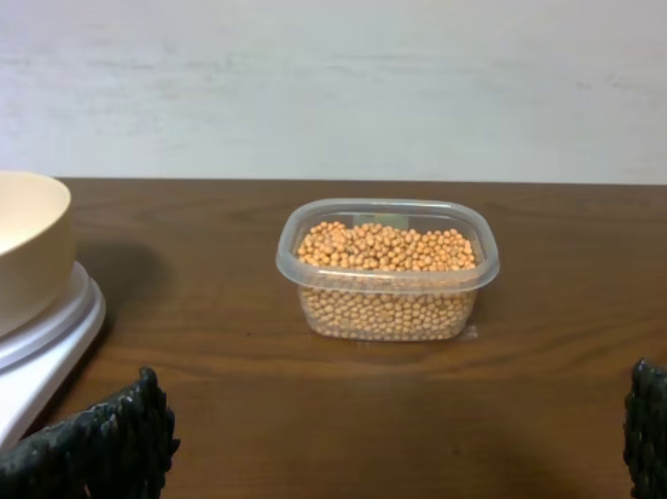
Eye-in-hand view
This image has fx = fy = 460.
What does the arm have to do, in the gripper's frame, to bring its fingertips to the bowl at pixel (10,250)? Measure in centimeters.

left by 21.3 cm / down by 3.4 cm / forward by 15.9 cm

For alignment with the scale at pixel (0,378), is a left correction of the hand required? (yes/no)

yes

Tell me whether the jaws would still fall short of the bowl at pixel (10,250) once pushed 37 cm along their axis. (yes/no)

no

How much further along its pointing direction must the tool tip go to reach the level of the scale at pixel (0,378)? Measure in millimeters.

149 mm

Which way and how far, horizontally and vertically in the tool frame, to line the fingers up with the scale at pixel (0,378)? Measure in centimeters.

left by 23.9 cm / down by 11.5 cm

